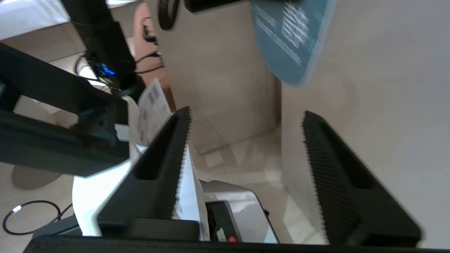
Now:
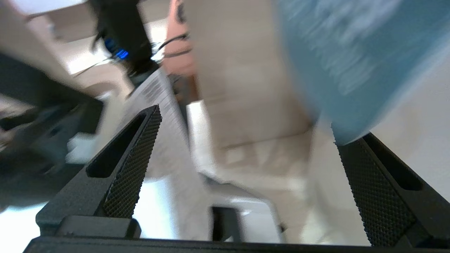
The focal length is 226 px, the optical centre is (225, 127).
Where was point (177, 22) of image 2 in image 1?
[145, 42]
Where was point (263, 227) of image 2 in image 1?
[251, 214]
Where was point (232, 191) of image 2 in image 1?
[220, 187]
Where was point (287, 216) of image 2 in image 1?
[268, 204]
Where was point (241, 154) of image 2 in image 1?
[219, 156]
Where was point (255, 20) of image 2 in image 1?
[219, 35]
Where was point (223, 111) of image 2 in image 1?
[199, 118]
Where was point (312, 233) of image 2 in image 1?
[292, 215]
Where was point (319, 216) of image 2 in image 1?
[296, 199]
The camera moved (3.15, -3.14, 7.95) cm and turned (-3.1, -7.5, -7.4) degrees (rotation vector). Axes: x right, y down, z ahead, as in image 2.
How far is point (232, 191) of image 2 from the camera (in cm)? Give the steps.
In image 1: (220, 187)
Lens distortion: small
With the camera's turn undone = (220, 187) rotated by (3.1, 7.5, 7.4) degrees = (243, 175)
Parallax in y = 175 - 191 = -16 px
Pixels from centre = 175 - 127 = 48 px
Depth = (focal length × move down - pixels from centre × move ahead) / parallax = (226 × (-3.14) - 48 × 7.95) / (-16) = (-709.64 - 381.6) / (-16) = -1091.24 / (-16) = 68.2 cm
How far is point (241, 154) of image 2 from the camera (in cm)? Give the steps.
In image 1: (219, 156)
Lens distortion: small
With the camera's turn undone = (219, 156) rotated by (3.1, 7.5, 7.4) degrees = (246, 145)
Parallax in y = 145 - 154 = -9 px, too small to triangulate
Depth ≈ 105.2 cm
